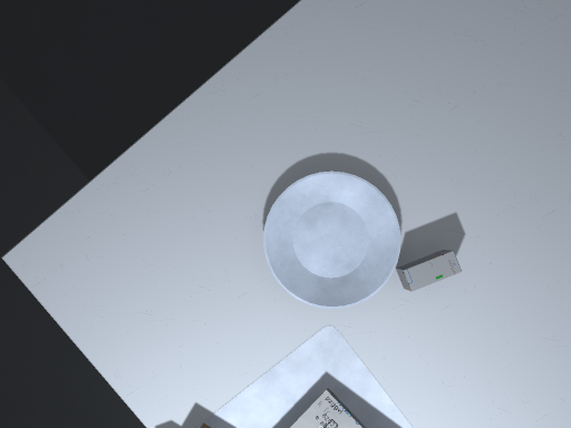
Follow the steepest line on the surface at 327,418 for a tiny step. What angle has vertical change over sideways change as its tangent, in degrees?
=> 14
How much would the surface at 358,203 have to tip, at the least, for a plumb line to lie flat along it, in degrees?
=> 64
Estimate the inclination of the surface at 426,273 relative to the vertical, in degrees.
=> 90
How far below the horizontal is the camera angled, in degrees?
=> 87
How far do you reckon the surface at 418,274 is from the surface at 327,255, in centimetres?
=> 12.4
